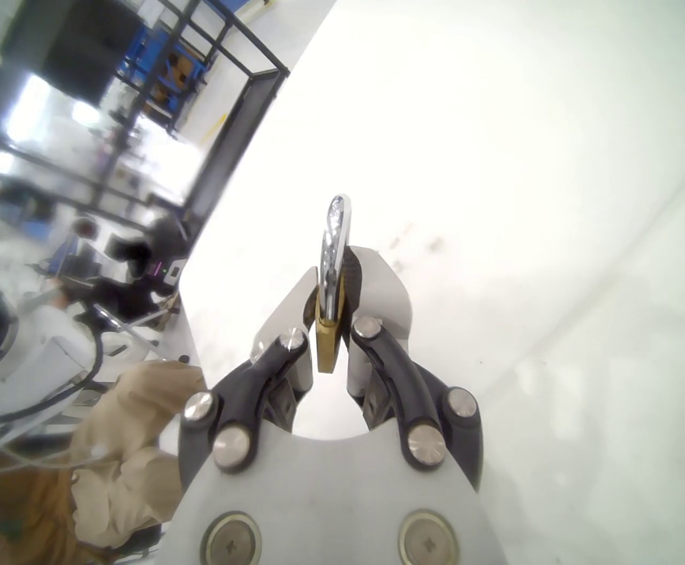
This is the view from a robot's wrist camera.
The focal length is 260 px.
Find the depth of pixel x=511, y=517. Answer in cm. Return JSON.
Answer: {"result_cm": 10.6}
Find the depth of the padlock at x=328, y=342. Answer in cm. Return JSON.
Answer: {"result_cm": 10.0}
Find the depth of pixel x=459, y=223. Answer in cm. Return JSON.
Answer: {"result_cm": 15.9}
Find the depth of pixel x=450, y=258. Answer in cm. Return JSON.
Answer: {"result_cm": 15.7}
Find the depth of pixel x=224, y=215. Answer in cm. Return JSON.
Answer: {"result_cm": 39.4}
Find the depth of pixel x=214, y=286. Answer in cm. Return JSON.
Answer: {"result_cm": 35.0}
